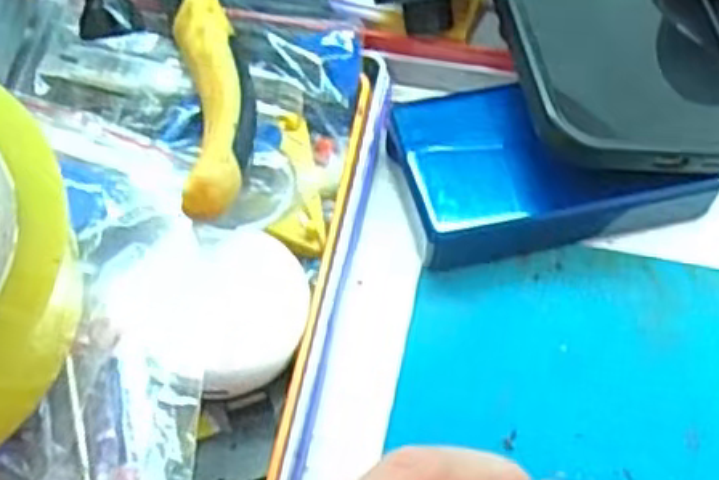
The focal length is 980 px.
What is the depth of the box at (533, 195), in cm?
28.6
